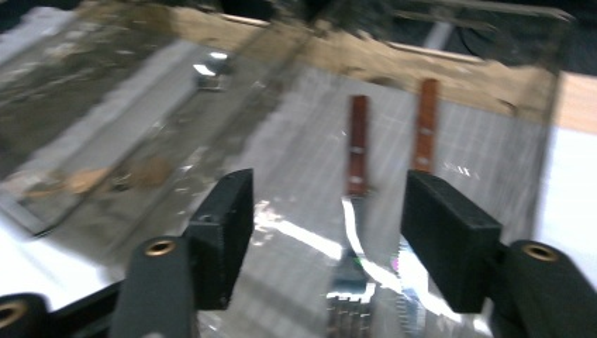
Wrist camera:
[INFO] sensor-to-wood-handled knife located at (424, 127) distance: 23.3 centimetres.
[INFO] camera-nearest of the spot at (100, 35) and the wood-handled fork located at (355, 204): The wood-handled fork located at (355, 204).
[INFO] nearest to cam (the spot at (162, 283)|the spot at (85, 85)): The spot at (162, 283).
